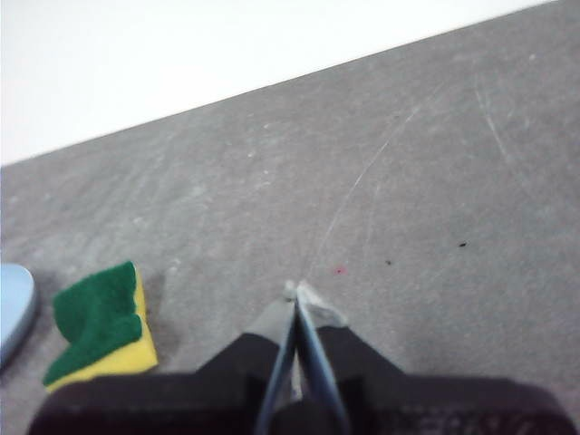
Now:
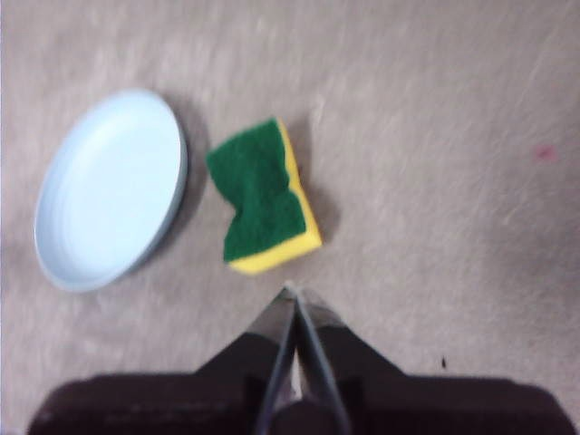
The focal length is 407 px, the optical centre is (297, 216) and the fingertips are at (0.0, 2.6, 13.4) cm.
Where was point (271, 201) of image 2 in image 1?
[111, 319]
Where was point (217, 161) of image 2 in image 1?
[66, 297]
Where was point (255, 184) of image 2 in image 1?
[99, 308]
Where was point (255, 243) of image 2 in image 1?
[84, 356]
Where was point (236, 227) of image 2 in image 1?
[67, 352]
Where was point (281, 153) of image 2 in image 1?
[132, 286]
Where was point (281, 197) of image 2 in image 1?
[123, 317]
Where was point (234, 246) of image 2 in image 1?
[59, 367]
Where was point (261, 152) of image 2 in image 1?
[112, 285]
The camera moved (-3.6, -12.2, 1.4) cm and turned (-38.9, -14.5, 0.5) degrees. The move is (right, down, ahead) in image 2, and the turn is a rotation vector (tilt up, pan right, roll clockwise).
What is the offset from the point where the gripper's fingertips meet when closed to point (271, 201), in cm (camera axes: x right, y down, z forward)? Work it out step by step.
In image 1: (111, 319)
Lens distortion: small
Corrected for the turn = (111, 319) rotated by (38.9, 14.5, -0.5) degrees = (220, 32)
Parallax in y = 32 - 201 = -169 px
Pixels from centre = 32 - 216 = -184 px
Depth = (focal length * move down - pixels from centre * move ahead) / parallax = (407 * (-12.2) - (-184) * 1.4) / (-169) = (-4965.4 - (-257.6)) / (-169) = -4707.8 / (-169) = 27.9 cm
Right of the camera = (x - centre x) * depth / focal length = (271 - 297) * 27.9 / 407 = -1.8 cm
Down from the camera = (y - centre y) * depth / focal length = (201 - 216) * 27.9 / 407 = -1.0 cm
From the fingertips = (right, down, depth) - fingertips = (-1.8, -1.0, 27.9) - (0.0, 2.6, 13.4) = (-1.8, -3.6, 14.5) cm
Between the fingers? no
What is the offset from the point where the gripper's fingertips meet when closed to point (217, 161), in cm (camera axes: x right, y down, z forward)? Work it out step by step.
In image 1: (66, 297)
Lens distortion: small
Corrected for the turn = (66, 297) rotated by (38.9, 14.5, -0.5) degrees = (174, 10)
Parallax in y = 10 - 161 = -151 px
Pixels from centre = 10 - 216 = -206 px
Depth = (focal length * move down - pixels from centre * move ahead) / parallax = (407 * (-12.2) - (-206) * 1.4) / (-151) = (-4965.4 - (-288.4)) / (-151) = -4677 / (-151) = 31.0 cm
Right of the camera = (x - centre x) * depth / focal length = (217 - 297) * 31.0 / 407 = -6.1 cm
Down from the camera = (y - centre y) * depth / focal length = (161 - 216) * 31.0 / 407 = -4.2 cm
From the fingertips = (right, down, depth) - fingertips = (-6.1, -4.2, 31.0) - (0.0, 2.6, 13.4) = (-6.1, -6.8, 17.6) cm
Between the fingers? no
